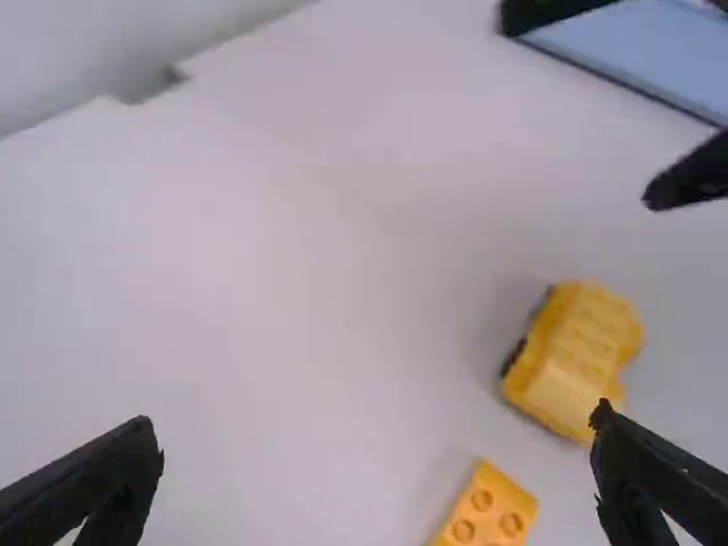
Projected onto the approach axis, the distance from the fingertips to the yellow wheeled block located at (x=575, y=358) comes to 12.1 centimetres.
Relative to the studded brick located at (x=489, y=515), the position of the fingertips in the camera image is higher.
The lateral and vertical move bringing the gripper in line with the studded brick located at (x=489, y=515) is 5.2 centimetres right and 11.3 centimetres down.
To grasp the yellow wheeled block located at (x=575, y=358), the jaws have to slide right.
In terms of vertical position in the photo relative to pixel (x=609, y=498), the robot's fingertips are further up.
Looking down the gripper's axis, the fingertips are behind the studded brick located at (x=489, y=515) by 6.2 centimetres.
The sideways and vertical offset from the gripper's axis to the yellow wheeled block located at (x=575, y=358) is 10.6 centimetres right and 6.9 centimetres down.
